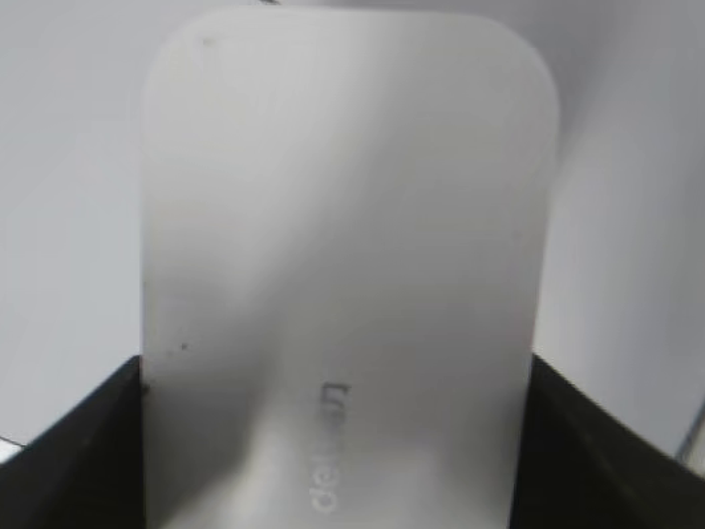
Which is the more faraway one, the surface at (547, 65) or the surface at (343, 271)?
=> The surface at (547, 65) is farther.
Which is the more faraway one, the surface at (667, 378) or the surface at (183, 324)?
=> The surface at (667, 378) is farther.
Which is the more faraway one, the surface at (227, 246) or the surface at (28, 293)?
=> The surface at (28, 293) is farther.
Is the surface at (174, 267) nearer than 200 mm to the camera or not? Answer yes or no.
=> yes
